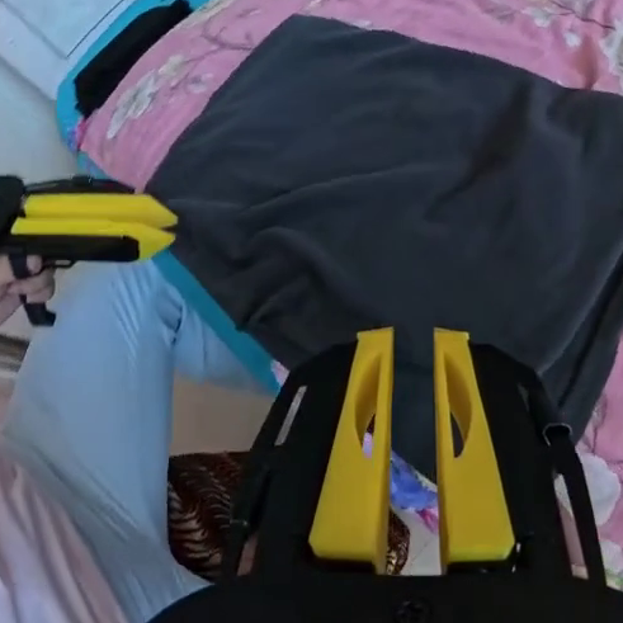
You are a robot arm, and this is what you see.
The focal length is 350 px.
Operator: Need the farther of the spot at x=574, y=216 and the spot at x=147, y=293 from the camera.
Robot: spot at x=147, y=293
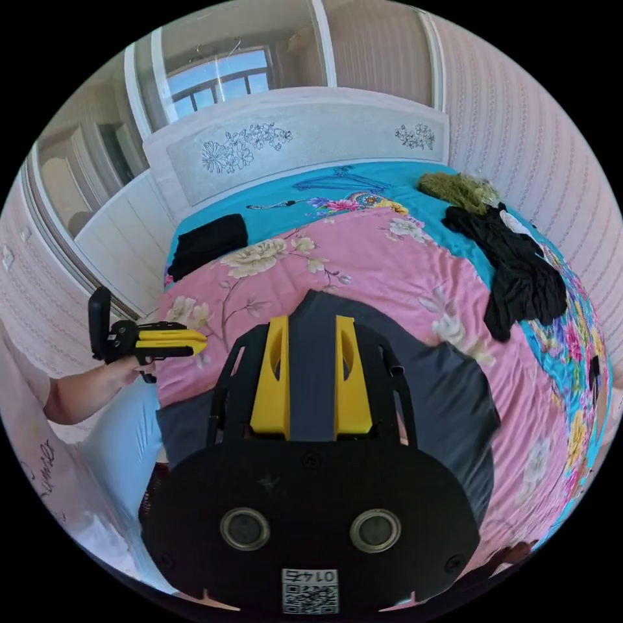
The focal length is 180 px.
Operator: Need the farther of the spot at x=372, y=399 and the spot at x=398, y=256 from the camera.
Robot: spot at x=398, y=256
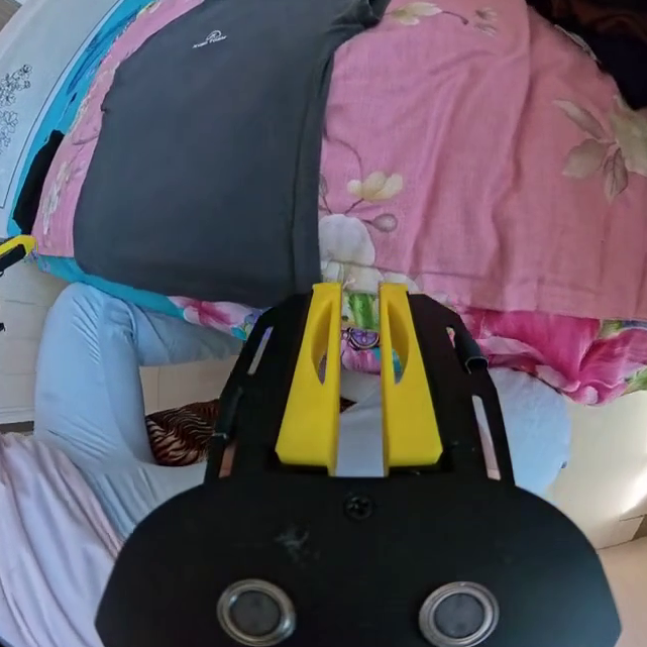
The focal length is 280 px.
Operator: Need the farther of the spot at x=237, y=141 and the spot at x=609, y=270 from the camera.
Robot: spot at x=237, y=141
